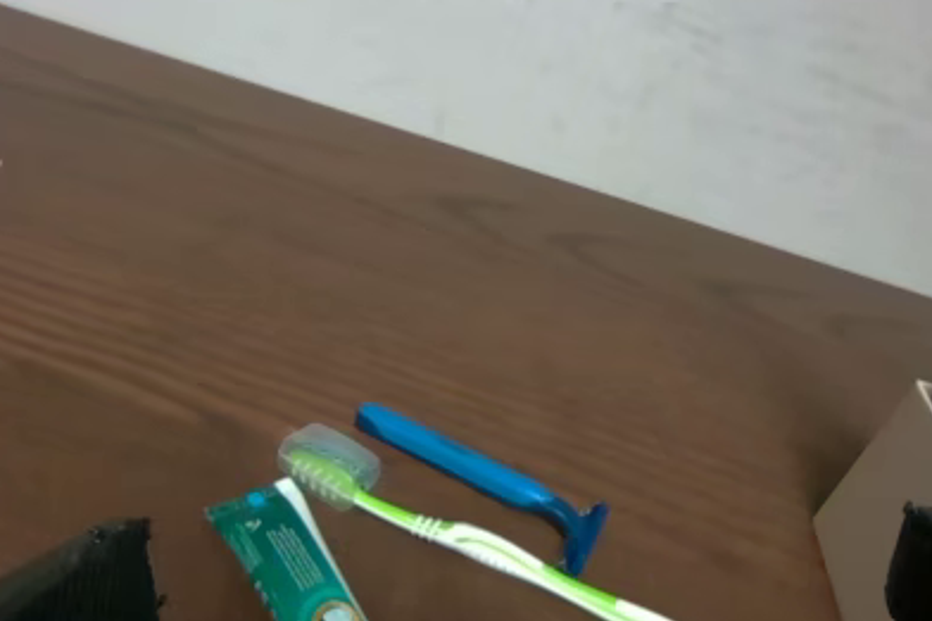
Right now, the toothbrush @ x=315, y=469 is 21.5 cm from the gripper tips.
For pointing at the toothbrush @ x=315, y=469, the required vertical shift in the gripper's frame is down.
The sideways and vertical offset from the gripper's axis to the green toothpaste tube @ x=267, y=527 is 8.3 cm left and 12.3 cm down.
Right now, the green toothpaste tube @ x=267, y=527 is 19.9 cm from the gripper tips.
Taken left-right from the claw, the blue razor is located 5.0 cm left.
